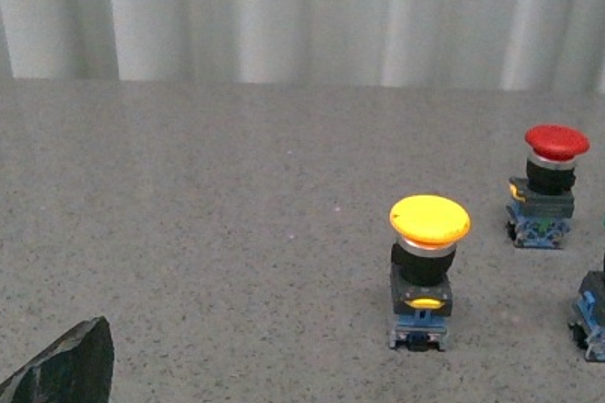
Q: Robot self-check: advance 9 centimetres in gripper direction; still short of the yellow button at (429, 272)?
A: yes
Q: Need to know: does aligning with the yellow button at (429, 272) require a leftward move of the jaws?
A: no
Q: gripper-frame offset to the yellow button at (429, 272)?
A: right by 5.7 centimetres, down by 10.6 centimetres and forward by 16.1 centimetres
